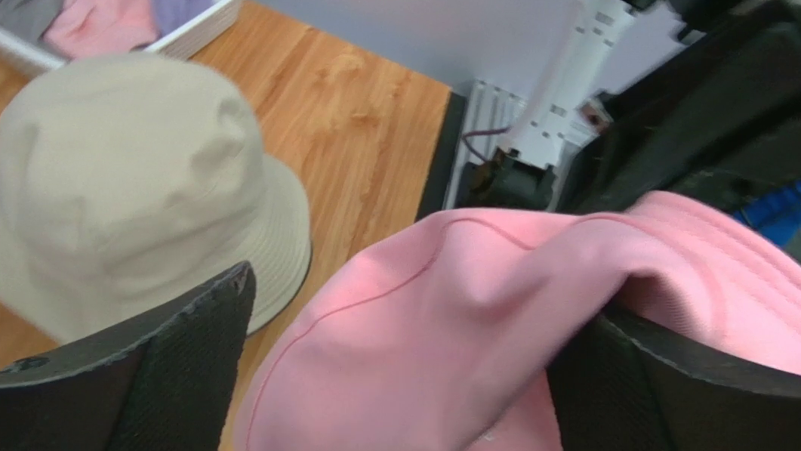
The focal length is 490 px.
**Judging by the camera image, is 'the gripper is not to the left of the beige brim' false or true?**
true

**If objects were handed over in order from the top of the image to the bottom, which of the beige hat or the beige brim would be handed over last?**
the beige brim

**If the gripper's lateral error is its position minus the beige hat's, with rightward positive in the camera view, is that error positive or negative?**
positive

